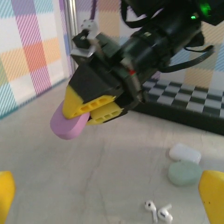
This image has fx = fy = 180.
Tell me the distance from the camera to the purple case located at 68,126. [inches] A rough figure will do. 9
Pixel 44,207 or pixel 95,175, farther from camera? pixel 95,175
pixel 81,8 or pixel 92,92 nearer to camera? pixel 92,92
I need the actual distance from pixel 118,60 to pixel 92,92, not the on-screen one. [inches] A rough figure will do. 2
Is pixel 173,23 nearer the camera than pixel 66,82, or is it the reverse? pixel 173,23
